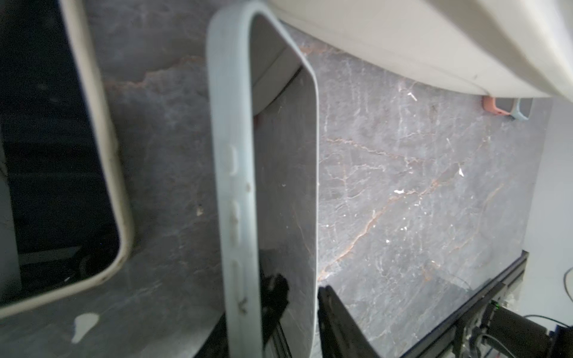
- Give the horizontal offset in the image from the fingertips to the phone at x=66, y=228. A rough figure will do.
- Left by 7 centimetres
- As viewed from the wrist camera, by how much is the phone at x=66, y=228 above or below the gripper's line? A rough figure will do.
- Up by 5 centimetres
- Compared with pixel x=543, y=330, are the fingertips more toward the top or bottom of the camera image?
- Top
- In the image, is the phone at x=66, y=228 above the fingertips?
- Yes
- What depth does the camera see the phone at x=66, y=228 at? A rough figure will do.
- 6 centimetres
